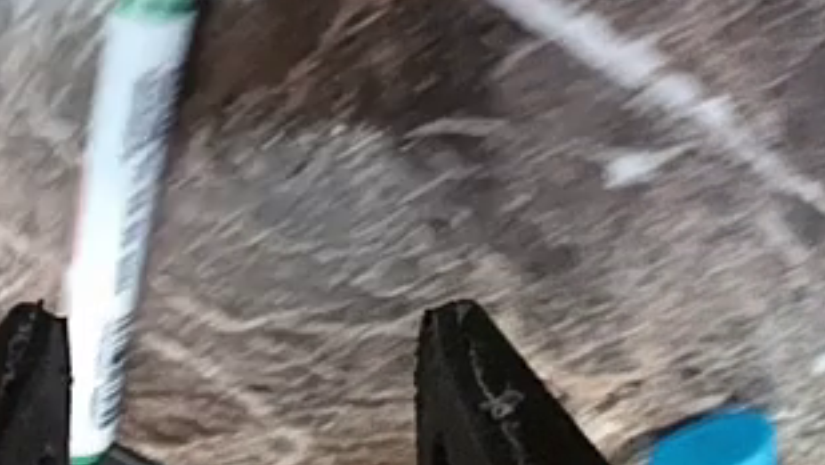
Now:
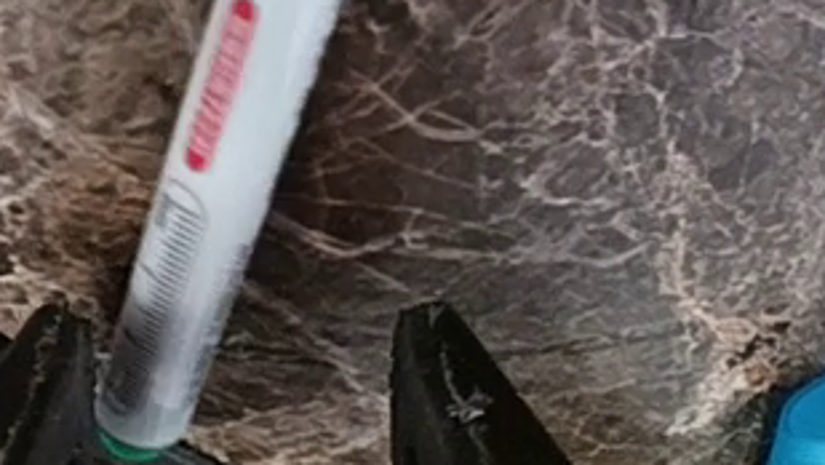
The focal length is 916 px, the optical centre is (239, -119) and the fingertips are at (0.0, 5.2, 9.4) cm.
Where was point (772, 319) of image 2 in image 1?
[624, 378]
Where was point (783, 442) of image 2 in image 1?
out of view
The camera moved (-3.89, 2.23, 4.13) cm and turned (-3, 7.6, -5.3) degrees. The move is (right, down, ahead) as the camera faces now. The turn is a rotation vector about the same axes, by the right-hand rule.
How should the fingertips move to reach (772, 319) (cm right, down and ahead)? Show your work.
In image 1: (624, 378)
Lens distortion: too large to triangulate
Depth ≈ 11.3 cm
Right of the camera ≈ 8.2 cm
Down from the camera ≈ 6.7 cm
From the fingertips = (right, down, depth) − fingertips = (8.2, 6.7, 11.3) − (0.0, 5.2, 9.4) = (8.2, 1.5, 1.9) cm
Would closing now pinch that exact spot? no
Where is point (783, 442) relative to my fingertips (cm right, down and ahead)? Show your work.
In image 1: out of view, so can't triangulate
Depth ≈ 11.1 cm
Right of the camera ≈ 8.8 cm
Down from the camera ≈ 9.1 cm
From the fingertips = (right, down, depth) − fingertips = (8.8, 9.1, 11.1) − (0.0, 5.2, 9.4) = (8.8, 3.9, 1.7) cm
Would closing now pinch that exact spot? no
